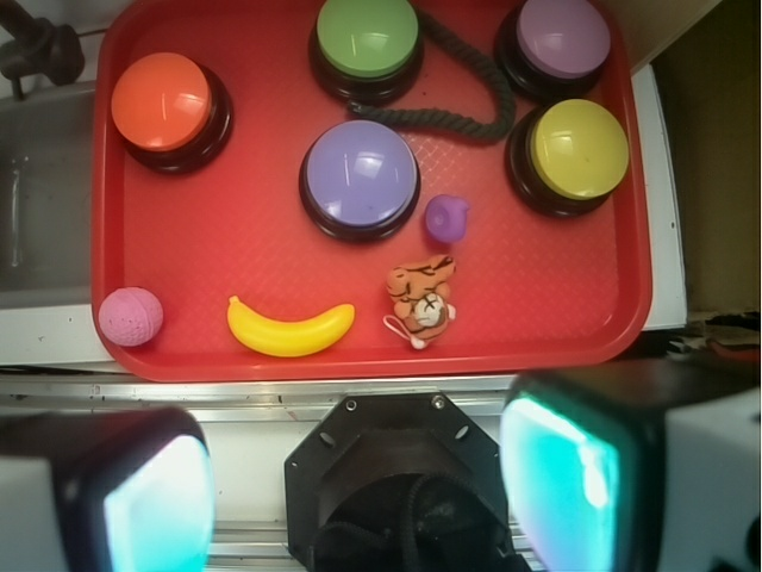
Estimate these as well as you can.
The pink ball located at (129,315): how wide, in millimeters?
43 millimeters
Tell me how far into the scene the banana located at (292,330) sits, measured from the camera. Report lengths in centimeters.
27.7 centimeters
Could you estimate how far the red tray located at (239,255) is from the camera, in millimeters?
299 millimeters
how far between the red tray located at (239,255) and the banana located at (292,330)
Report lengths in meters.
0.074 meters
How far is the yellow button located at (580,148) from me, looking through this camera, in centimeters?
27.5 centimeters
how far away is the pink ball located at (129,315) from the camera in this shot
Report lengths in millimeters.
266 millimeters
